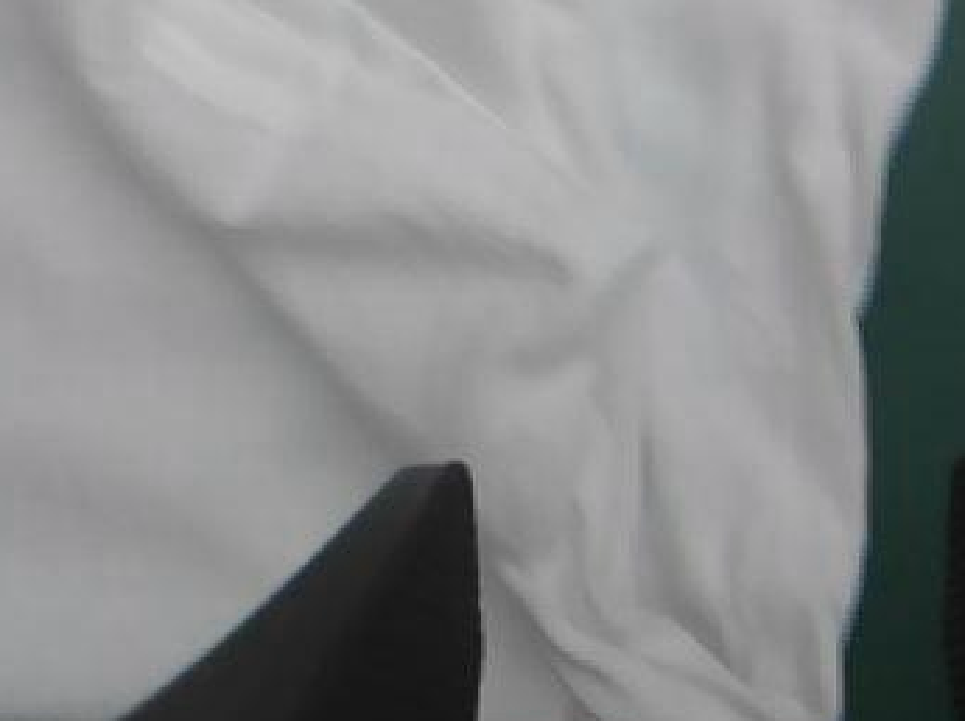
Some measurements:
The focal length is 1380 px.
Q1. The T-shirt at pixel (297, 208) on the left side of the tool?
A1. yes

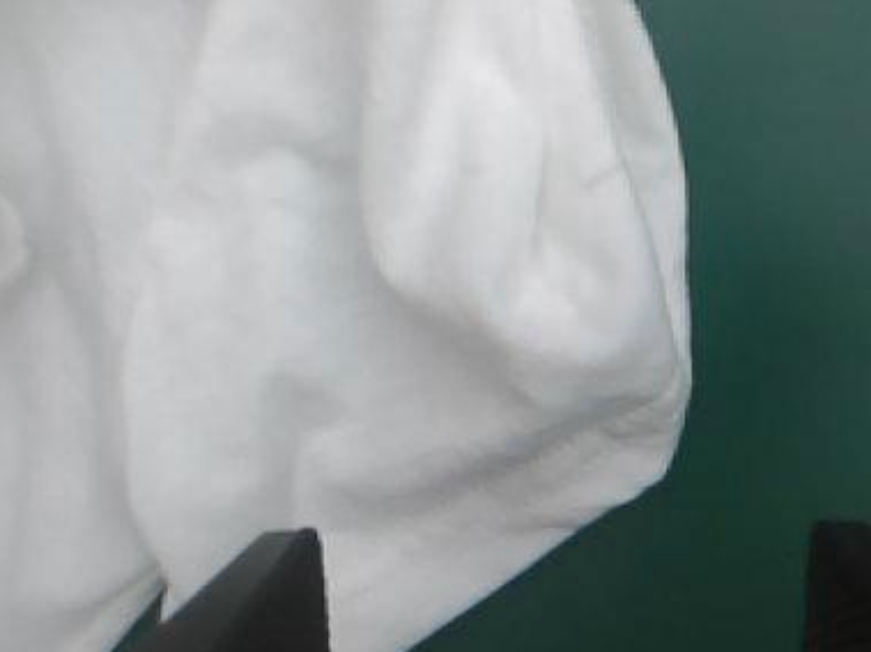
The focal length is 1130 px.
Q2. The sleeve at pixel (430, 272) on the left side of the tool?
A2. yes

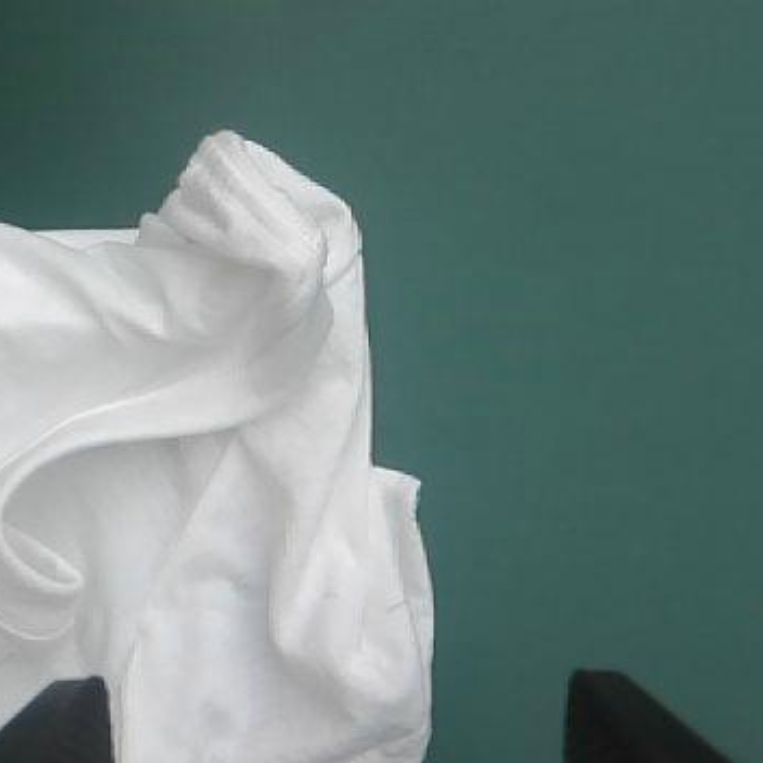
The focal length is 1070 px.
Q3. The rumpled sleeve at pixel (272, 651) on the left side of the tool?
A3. yes

